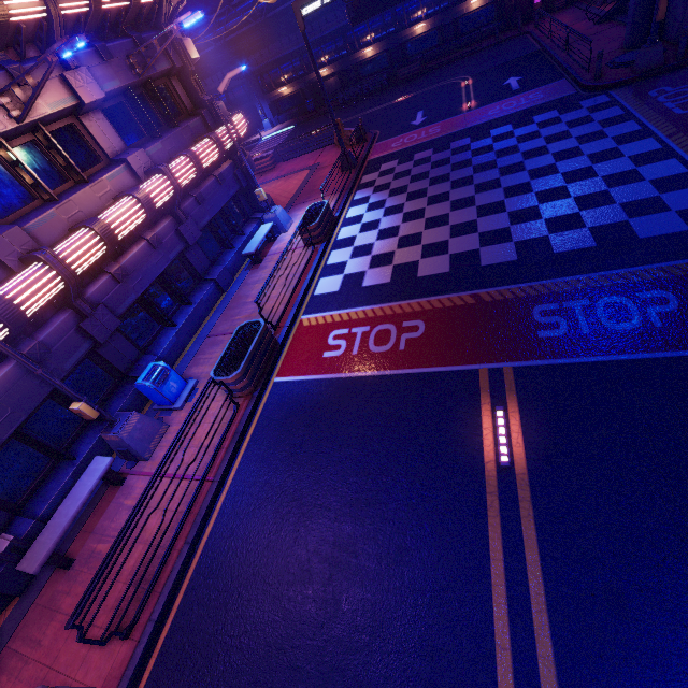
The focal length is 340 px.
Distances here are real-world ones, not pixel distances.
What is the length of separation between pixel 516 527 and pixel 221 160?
16300 millimetres

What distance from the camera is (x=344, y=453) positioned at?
23.9 ft

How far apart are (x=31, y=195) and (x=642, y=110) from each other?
20189mm

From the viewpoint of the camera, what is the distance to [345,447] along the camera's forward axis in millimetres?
7359

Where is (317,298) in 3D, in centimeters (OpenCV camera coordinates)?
(-91, -157, 1184)

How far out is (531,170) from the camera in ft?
41.3

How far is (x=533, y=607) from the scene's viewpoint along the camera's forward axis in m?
4.61

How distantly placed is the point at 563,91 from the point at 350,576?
2211 centimetres

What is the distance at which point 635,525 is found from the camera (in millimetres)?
4820

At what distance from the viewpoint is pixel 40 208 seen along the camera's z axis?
353 inches

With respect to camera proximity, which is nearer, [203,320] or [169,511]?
[169,511]

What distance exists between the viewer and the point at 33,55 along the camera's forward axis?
898 centimetres

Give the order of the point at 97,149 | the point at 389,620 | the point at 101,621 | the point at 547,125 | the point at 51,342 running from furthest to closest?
the point at 547,125 → the point at 97,149 → the point at 51,342 → the point at 101,621 → the point at 389,620

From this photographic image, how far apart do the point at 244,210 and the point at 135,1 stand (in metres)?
7.60

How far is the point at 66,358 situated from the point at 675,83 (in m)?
22.9

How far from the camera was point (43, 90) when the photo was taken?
8977 mm

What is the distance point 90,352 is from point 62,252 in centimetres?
298

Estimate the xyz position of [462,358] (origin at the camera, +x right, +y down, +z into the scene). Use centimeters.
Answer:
(272, 33, 787)

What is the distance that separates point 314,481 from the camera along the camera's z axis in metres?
7.08

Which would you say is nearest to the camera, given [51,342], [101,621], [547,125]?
[101,621]

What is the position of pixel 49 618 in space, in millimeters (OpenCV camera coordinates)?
(-5869, 5483, 6867)

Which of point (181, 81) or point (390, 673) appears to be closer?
point (390, 673)

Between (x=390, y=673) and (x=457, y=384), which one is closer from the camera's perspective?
(x=390, y=673)
